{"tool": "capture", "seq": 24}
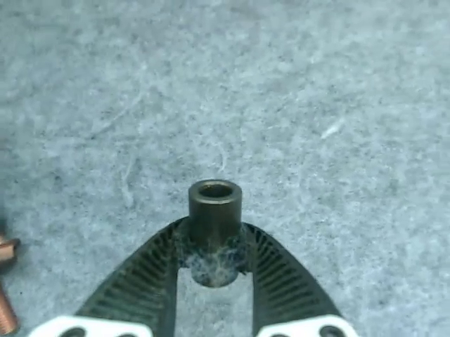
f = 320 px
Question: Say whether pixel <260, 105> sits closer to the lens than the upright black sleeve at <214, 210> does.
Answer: nope

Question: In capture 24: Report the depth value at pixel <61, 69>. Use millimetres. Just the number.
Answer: 166

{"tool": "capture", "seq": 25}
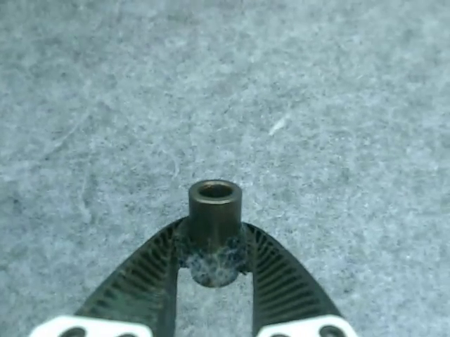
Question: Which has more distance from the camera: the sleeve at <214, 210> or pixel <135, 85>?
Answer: pixel <135, 85>

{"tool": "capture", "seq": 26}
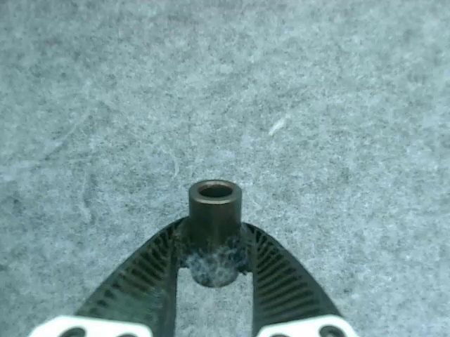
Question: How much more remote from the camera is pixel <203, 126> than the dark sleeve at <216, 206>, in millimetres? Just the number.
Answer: 61

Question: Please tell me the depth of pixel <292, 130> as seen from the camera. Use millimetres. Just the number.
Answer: 158

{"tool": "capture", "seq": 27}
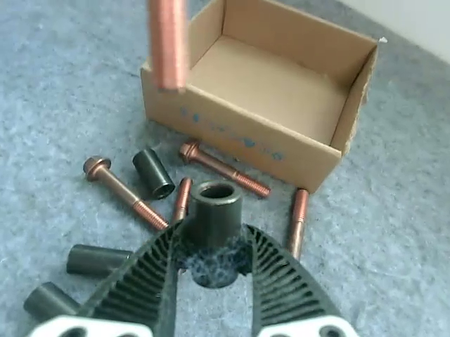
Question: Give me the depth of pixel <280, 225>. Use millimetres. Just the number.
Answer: 232

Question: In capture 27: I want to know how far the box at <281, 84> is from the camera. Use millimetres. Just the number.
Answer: 315

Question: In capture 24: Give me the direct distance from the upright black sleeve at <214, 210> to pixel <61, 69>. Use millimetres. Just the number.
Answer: 124

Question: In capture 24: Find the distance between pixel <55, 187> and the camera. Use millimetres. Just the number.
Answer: 164

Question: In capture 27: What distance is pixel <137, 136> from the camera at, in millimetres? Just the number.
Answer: 258

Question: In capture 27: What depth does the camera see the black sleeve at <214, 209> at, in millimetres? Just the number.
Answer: 99

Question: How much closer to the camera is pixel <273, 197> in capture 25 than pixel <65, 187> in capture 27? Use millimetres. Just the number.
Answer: 67

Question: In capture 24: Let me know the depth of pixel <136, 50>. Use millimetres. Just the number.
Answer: 164

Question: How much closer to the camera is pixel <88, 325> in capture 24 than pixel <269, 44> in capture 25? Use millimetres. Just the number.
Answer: 88

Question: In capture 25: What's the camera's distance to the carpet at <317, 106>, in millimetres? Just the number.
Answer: 158

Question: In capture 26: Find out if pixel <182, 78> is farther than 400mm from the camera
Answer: nope

